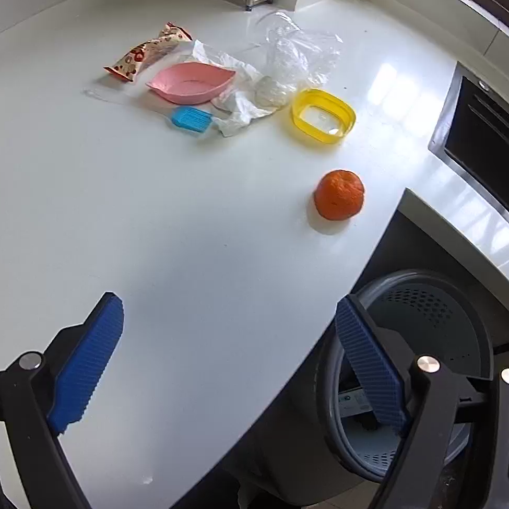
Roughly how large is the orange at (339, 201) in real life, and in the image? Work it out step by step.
Actual size ≈ 4.6 cm
Edge pixels: (339, 169), (339, 220)
Size in the image = 220 - 169 = 51 px
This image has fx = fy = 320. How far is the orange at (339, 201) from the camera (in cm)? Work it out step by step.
Distance from the camera = focal length × actual size / size in the image = 320 × 4.6 / 51 = 28.9 cm
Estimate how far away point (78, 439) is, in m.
0.169
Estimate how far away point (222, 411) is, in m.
0.196
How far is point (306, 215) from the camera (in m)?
0.287
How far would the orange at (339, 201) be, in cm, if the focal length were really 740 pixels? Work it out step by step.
Distance from the camera = focal length × actual size / size in the image = 740 × 4.6 / 51 = 66.7 cm
